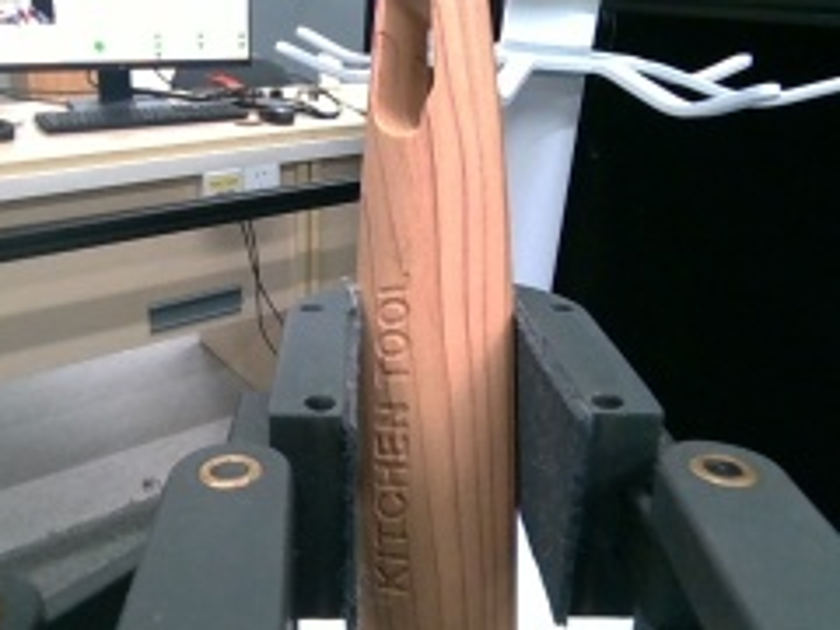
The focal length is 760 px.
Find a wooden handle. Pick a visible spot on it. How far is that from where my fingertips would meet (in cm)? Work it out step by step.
Where the fingertips would meet: at (415, 358), depth ~ 11.4 cm
Wooden handle: at (435, 495), depth ~ 9.3 cm
Ahead = object depth - fingertip depth = 9.3 - 11.4 = -2.1 cm
Right of the fingertips ~ 0.1 cm
Down from the fingertips ~ 1.5 cm
Distance = sqrt(ahead**2 + right**2 + down**2) = sqrt((-2.1)**2 + 0.1**2 + 1.5**2) = 2.6 cm
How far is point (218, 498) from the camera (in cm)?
6.6
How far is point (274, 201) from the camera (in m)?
1.343
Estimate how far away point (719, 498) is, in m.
0.066
